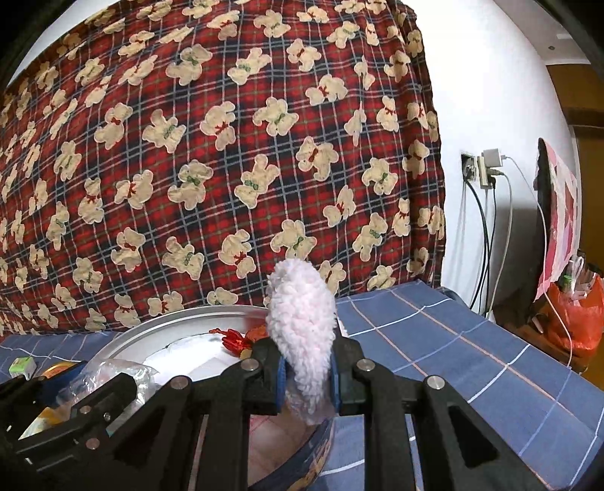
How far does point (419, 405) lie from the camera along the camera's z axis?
0.202ft

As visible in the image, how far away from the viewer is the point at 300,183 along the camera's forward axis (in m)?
0.363

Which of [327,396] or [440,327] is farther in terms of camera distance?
[440,327]

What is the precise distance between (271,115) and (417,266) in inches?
16.25

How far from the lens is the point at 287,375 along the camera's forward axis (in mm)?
83

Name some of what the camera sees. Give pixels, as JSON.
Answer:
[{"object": "bag", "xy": [113, 372]}]

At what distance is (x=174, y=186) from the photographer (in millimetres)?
300

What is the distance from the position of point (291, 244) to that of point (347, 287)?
0.466 feet

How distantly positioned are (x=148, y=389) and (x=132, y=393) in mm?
13

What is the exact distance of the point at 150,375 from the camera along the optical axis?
10.7 centimetres

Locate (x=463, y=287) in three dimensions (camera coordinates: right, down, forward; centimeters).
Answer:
(46.0, 8.1, 55.8)

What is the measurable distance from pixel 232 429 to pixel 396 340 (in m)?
0.299

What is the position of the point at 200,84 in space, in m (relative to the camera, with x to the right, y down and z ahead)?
(-0.167, -0.280, 0.263)

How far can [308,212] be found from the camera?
37.8 centimetres

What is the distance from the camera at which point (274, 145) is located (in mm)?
338

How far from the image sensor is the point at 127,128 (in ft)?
0.780

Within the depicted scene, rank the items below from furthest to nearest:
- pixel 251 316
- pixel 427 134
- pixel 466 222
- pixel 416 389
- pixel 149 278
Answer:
1. pixel 466 222
2. pixel 427 134
3. pixel 149 278
4. pixel 251 316
5. pixel 416 389

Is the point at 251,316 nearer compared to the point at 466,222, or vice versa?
the point at 251,316
